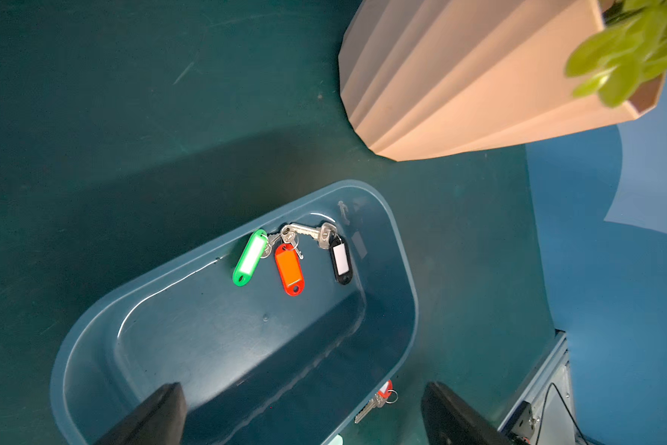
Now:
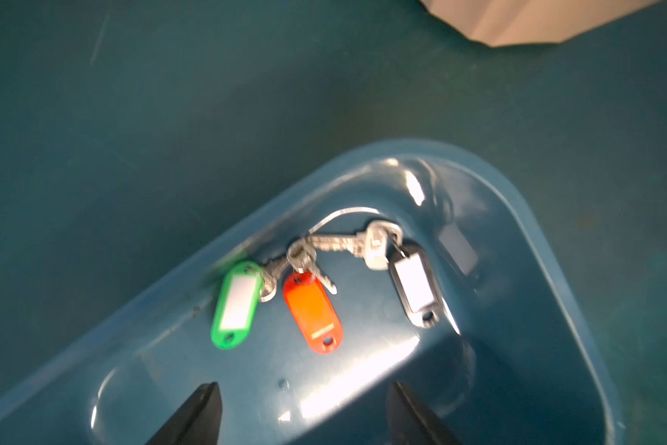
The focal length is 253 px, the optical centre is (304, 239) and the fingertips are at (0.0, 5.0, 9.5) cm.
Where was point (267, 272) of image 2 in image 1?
[268, 240]
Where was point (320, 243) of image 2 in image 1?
[297, 228]
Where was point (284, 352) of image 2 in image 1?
[269, 293]
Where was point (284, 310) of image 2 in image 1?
[273, 265]
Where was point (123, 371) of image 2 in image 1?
[152, 299]
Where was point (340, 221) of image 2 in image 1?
[308, 218]
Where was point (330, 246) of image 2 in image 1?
[302, 231]
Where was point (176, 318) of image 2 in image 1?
[204, 263]
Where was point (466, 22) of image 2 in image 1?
[369, 140]
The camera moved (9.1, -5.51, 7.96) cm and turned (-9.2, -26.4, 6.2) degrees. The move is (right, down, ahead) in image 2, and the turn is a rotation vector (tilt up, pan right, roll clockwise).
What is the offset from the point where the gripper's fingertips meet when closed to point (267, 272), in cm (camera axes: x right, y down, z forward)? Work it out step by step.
Same point in image 1: (268, 240)
Lens distortion: small
Without the rotation = (268, 240) rotated by (9.2, 26.4, -6.2) degrees = (386, 195)
Disparity in x = 386 - 267 = 119 px
Pixels from centre = 386 - 304 = 82 px
Depth = (focal length * move right - pixels from centre * move ahead) / disparity = (253 * 9.1 - 82 * 7.96) / 119 = (2302.3 - 652.72) / 119 = 1649.58 / 119 = 13.9 cm
Right of the camera = (x - centre x) * depth / focal length = (267 - 304) * 13.9 / 253 = -2.0 cm
Down from the camera = (y - centre y) * depth / focal length = (272 - 239) * 13.9 / 253 = 1.8 cm
Offset = (right, down, depth) - fingertips = (-2.0, 1.8, 13.9) - (0.0, 5.0, 9.5) = (-2.0, -3.2, 4.4) cm
Would closing now pinch that exact spot? no
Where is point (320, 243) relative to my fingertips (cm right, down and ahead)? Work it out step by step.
Same point in image 1: (297, 228)
Lens distortion: small
Without the rotation = (297, 228) rotated by (9.2, 26.4, -6.2) degrees = (418, 177)
Disparity in x = 418 - 320 = 98 px
Pixels from centre = 418 - 304 = 114 px
Depth = (focal length * move right - pixels from centre * move ahead) / disparity = (253 * 9.1 - 114 * 7.96) / 98 = (2302.3 - 907.44) / 98 = 1394.86 / 98 = 14.2 cm
Right of the camera = (x - centre x) * depth / focal length = (320 - 304) * 14.2 / 253 = 0.9 cm
Down from the camera = (y - centre y) * depth / focal length = (243 - 239) * 14.2 / 253 = 0.2 cm
Offset = (right, down, depth) - fingertips = (0.9, 0.2, 14.2) - (0.0, 5.0, 9.5) = (0.9, -4.8, 4.7) cm
Would closing now pinch that exact spot? no
